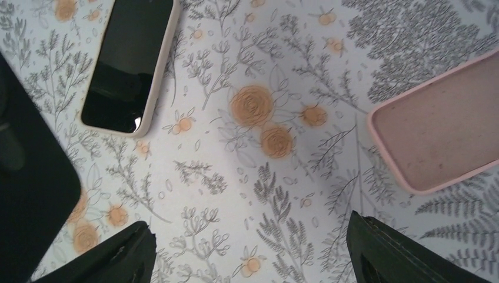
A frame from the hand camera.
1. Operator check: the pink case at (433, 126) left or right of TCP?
Measured against the claw, the pink case at (433, 126) lies right.
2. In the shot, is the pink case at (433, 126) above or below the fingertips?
In the shot, the pink case at (433, 126) is above the fingertips.
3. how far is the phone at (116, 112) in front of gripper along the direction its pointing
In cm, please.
Moving straight along its axis, the tool tip reaches the level of the phone at (116, 112) after 15.7 cm.
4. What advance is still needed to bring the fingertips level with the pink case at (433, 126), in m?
Looking down the gripper's axis, the fingertips are behind the pink case at (433, 126) by 0.115 m.
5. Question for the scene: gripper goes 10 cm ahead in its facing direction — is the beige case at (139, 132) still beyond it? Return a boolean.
True
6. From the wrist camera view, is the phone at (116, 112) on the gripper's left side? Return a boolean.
True
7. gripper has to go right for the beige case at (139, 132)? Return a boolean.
False
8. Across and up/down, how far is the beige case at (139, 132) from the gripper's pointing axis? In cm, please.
To line the gripper up with the beige case at (139, 132) in its own frame, it should move 11.0 cm left and 2.1 cm down.
